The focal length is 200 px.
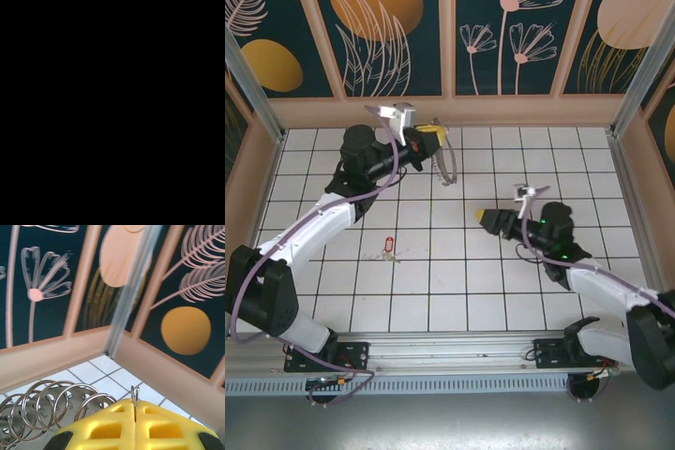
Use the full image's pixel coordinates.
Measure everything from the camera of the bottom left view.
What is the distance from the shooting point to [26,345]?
0.546m

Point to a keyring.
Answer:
[46, 409]

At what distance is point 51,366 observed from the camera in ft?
2.171

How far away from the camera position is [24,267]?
0.439 meters

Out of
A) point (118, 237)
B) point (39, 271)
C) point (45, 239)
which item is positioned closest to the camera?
point (45, 239)

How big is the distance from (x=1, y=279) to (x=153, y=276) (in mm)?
500

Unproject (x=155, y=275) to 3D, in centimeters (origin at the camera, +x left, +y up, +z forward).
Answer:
(-15.9, 22.8, 72.7)

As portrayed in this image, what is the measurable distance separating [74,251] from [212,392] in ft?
2.068

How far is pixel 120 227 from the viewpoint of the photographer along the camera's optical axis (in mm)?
593

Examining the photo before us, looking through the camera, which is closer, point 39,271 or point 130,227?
point 39,271

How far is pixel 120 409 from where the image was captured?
0.270 feet

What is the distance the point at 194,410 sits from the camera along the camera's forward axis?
0.728 meters

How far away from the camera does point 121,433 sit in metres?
0.064

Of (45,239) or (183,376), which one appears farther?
(183,376)

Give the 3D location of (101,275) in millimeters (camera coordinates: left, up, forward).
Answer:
(34, 196, 637)

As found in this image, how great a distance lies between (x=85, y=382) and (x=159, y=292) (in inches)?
16.17

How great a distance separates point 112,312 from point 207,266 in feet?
1.237

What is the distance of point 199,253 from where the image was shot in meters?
0.624
